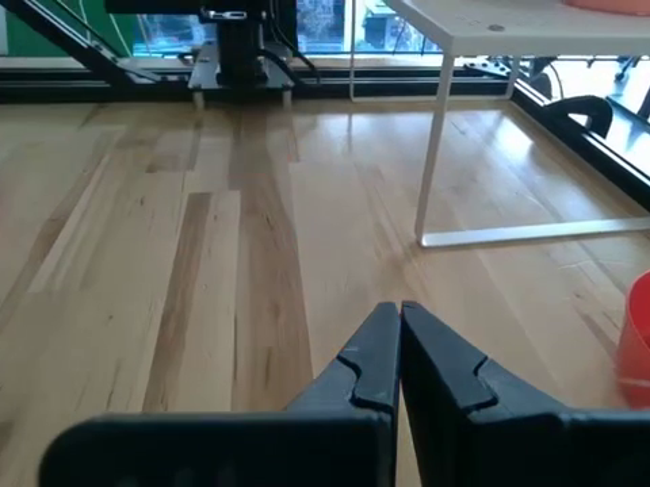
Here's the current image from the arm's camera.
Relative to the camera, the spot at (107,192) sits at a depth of 15.5 inches.
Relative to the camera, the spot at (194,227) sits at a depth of 13.9 inches.
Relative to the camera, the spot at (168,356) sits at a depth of 10.1 inches.
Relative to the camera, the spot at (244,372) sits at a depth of 9.7 inches.
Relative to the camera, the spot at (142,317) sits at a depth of 11.0 inches.
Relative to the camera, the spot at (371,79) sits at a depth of 23.0 inches.
